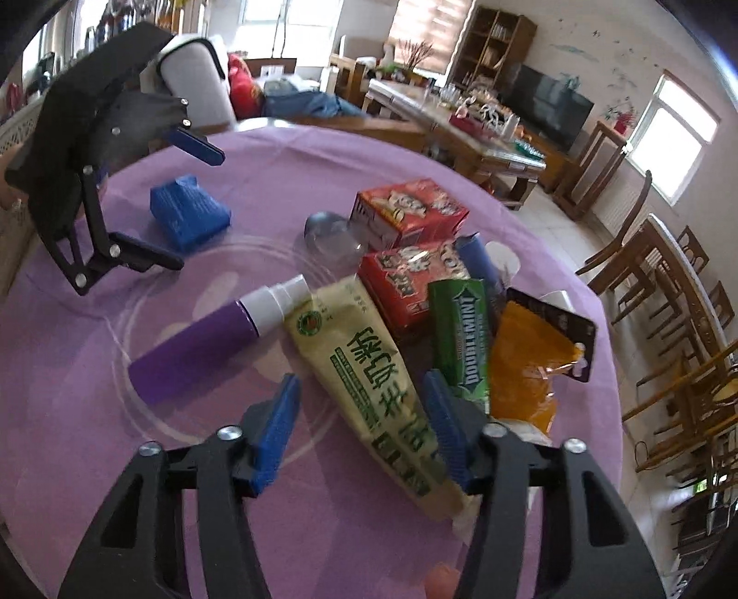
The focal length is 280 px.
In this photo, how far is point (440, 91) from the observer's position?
1912 mm

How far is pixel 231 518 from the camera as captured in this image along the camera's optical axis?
1.59 inches

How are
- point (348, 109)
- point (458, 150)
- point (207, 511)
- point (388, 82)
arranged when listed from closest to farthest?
point (207, 511) → point (348, 109) → point (458, 150) → point (388, 82)

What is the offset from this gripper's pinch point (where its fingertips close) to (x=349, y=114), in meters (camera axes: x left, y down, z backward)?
(0.053, -0.714, -0.697)

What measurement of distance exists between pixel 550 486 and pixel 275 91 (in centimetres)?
111.2

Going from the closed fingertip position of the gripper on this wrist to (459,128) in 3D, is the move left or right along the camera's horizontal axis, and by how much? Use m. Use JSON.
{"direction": "right", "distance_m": 0.587}

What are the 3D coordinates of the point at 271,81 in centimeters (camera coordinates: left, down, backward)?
(35.0, -85.3, -76.7)

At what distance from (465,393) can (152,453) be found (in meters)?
0.14

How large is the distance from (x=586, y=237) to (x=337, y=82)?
3.05 metres

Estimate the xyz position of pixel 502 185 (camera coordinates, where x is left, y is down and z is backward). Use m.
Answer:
(-1.064, -0.954, -1.866)

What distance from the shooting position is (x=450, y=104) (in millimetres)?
1743

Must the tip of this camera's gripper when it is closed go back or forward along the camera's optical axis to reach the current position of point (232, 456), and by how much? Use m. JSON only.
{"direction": "back", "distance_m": 0.069}

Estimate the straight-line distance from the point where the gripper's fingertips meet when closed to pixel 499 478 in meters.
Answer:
0.08

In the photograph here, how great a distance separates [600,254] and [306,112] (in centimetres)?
219.0

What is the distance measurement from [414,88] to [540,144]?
59.88 inches

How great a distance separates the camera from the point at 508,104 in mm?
2557

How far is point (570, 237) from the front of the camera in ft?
6.54

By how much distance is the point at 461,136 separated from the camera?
137.7 cm

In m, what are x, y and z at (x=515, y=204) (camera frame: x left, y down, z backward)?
(-1.148, -0.797, -1.846)

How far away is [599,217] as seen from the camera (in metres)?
2.23

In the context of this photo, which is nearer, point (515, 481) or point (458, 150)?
point (515, 481)

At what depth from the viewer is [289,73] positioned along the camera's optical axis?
1.95 metres

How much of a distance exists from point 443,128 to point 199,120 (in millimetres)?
1416

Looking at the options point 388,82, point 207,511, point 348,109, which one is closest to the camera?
point 207,511

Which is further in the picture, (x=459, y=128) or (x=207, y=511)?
(x=459, y=128)

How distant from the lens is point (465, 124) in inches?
55.44

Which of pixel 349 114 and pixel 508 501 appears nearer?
pixel 508 501
